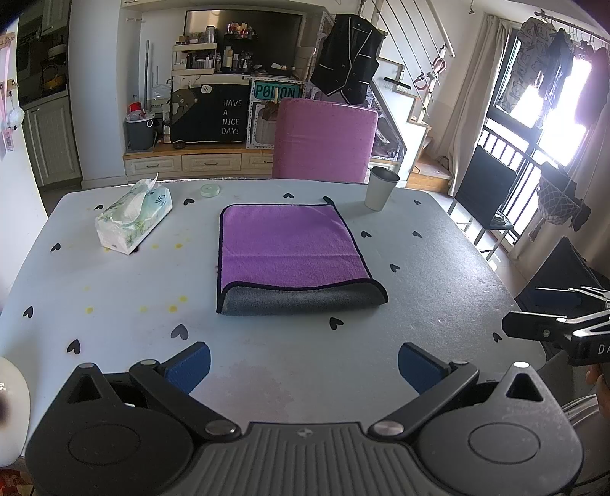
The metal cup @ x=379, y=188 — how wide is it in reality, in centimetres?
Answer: 6.6 centimetres, roughly.
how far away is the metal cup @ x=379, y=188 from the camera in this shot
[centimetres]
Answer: I'd estimate 69.7 centimetres.
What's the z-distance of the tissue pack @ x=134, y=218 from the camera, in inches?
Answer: The camera is 18.9 inches from the tissue pack @ x=134, y=218.
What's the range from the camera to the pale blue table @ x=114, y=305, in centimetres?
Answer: Looks like 40.9 centimetres.
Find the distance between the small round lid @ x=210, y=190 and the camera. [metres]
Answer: Looks like 0.668 metres.
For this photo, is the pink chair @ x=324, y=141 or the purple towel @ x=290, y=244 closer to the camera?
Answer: The purple towel, I think.
